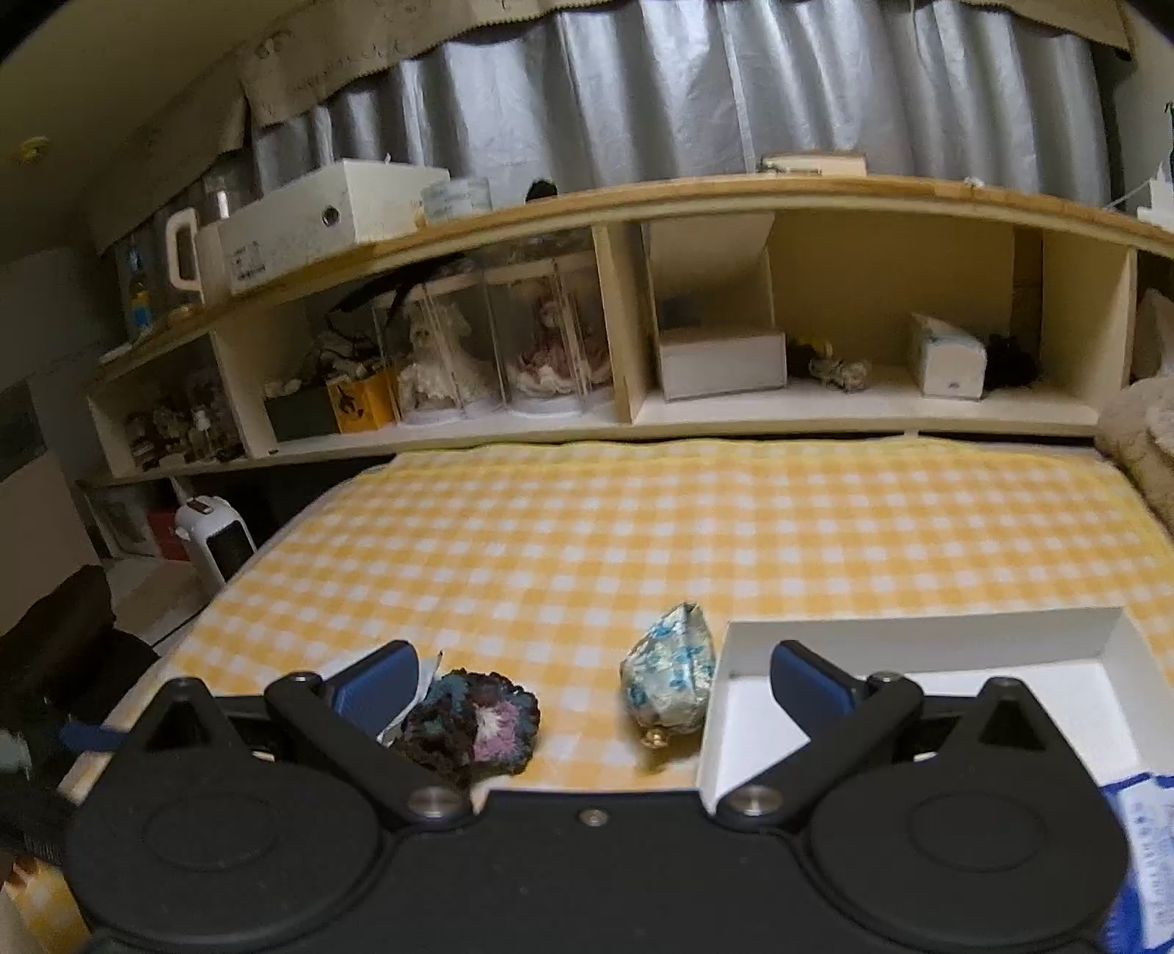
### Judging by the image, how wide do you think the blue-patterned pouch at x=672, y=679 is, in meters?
about 0.062 m

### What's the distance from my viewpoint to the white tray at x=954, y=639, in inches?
about 12.1 in

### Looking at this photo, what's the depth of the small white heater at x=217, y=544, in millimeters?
about 734 mm

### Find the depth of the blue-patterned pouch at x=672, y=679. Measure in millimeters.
about 314 mm

